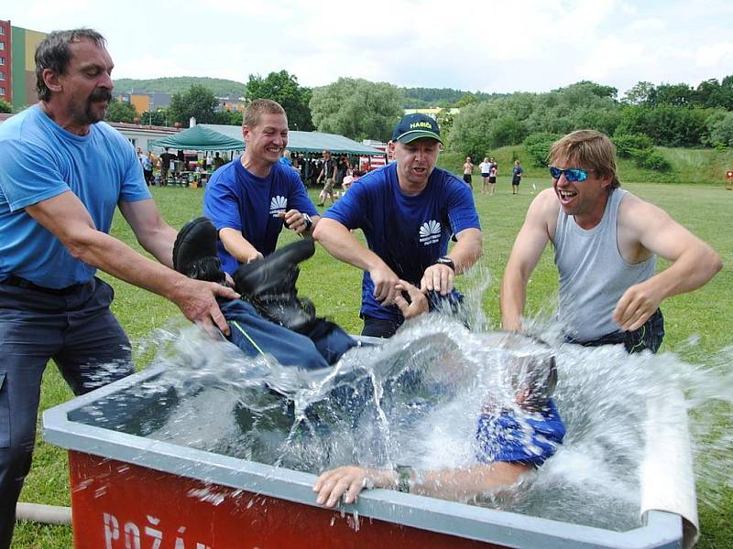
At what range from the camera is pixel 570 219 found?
349 centimetres

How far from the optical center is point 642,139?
51719mm

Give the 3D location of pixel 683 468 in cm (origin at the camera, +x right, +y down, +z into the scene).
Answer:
(96, 59, 207)

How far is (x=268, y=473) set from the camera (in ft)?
6.31

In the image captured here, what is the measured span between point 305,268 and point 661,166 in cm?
4578

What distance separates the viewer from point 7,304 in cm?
283

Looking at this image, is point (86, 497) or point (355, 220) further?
point (355, 220)

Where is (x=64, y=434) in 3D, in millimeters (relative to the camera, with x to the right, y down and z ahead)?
(-986, 522, 2229)

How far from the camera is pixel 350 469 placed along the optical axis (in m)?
1.93

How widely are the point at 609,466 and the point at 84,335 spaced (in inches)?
89.9

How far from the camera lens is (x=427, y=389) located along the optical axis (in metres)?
2.98

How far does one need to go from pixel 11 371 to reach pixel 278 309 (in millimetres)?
1091

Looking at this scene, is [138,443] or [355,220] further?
[355,220]

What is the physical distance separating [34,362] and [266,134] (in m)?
2.03

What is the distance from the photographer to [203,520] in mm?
2105

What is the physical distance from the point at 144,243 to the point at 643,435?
2495mm

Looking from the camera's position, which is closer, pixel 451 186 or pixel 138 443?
pixel 138 443

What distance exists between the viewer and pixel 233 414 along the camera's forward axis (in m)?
2.92

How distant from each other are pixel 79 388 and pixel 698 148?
62.5 m

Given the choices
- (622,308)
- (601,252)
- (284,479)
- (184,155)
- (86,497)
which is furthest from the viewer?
(184,155)

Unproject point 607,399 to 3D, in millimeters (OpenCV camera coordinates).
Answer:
(1007, 522, 2848)

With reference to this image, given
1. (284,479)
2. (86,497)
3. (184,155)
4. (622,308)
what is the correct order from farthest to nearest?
(184,155), (622,308), (86,497), (284,479)

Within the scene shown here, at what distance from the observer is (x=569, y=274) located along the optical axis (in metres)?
3.53
